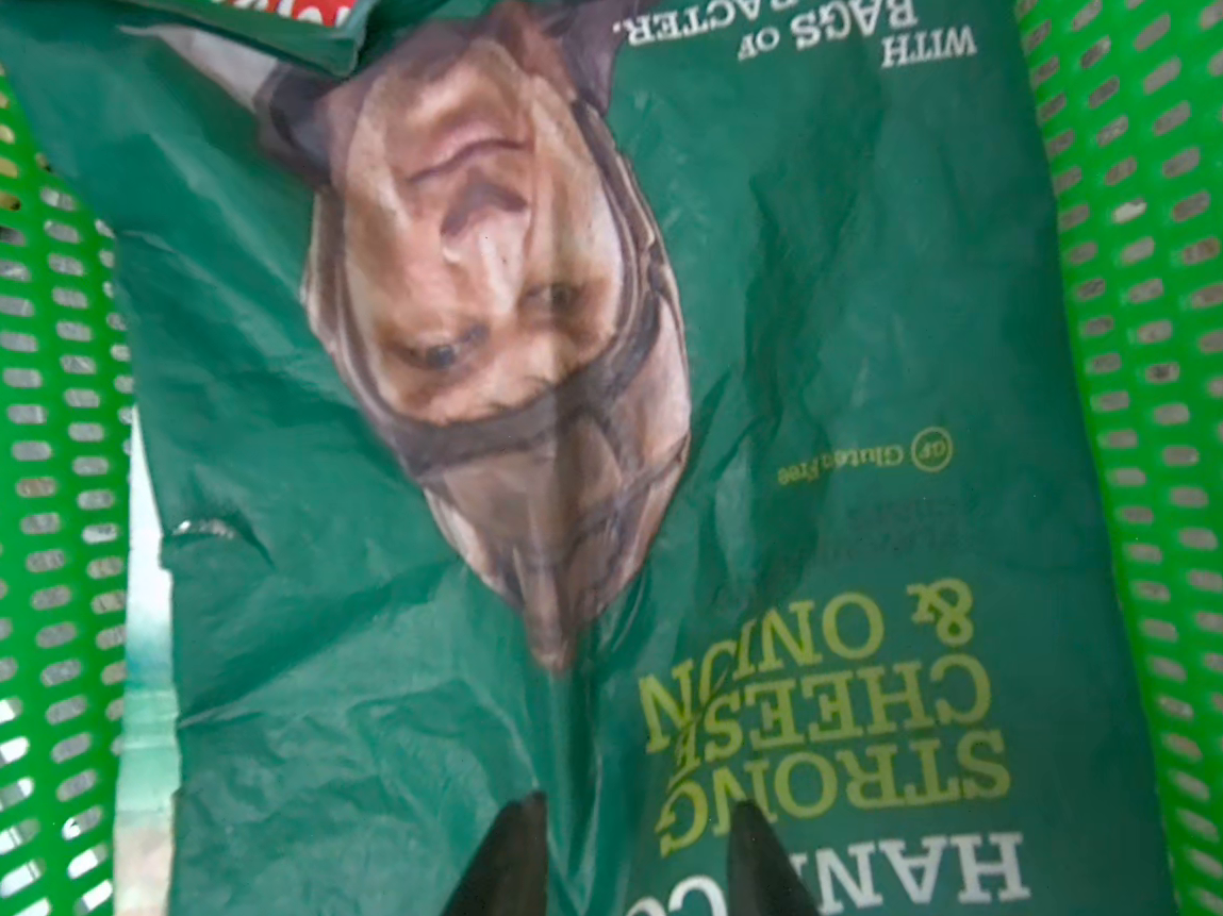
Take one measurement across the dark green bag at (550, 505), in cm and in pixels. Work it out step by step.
Actual size ~ 17.7 cm
Edge pixels: (166, 555), (1084, 438)
Apparent size = sqrt((1084 - 166)**2 + (555 - 438)**2) = 925 px
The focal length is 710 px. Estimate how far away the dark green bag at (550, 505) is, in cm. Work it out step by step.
Distance from the camera = focal length * actual size / apparent size = 710 * 17.7 / 925 = 13.6 cm
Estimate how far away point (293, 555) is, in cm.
13.4
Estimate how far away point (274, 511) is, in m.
0.13
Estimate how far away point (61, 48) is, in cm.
11.8
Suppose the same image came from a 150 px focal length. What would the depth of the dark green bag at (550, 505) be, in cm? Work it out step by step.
Distance from the camera = focal length * actual size / apparent size = 150 * 17.7 / 925 = 2.9 cm
